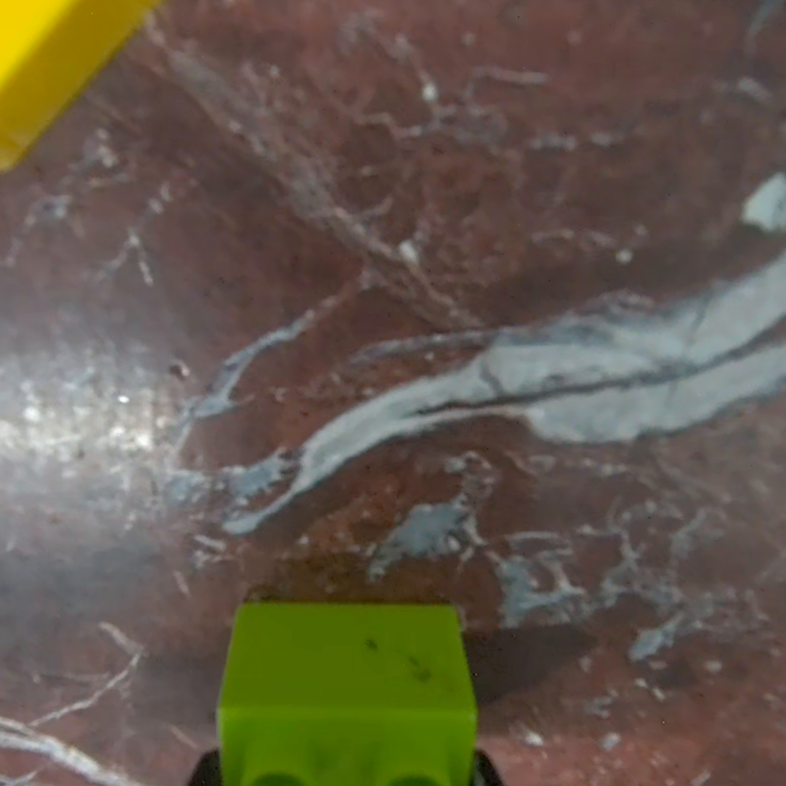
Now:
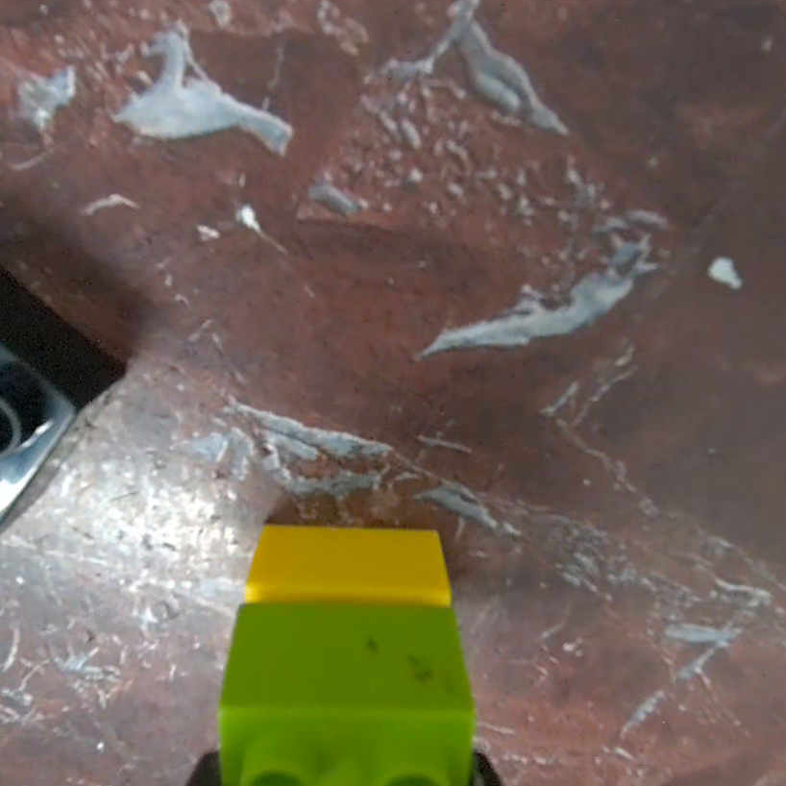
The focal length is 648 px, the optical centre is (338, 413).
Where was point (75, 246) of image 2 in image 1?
out of view
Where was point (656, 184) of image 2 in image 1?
out of view
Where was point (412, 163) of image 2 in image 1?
out of view
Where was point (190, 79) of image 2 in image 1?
out of view
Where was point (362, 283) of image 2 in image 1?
out of view
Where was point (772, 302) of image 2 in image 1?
out of view
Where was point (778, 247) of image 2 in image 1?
out of view
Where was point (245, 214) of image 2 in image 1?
out of view
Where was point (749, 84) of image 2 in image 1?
out of view
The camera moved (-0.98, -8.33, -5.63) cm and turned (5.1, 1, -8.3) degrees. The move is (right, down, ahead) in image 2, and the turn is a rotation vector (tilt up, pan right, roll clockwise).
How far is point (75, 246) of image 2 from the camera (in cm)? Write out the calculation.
In image 1: out of view, so can't triangulate
Depth ≈ 10.5 cm
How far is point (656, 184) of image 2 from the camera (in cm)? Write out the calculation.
In image 1: out of view, so can't triangulate
Depth ≈ 9.8 cm
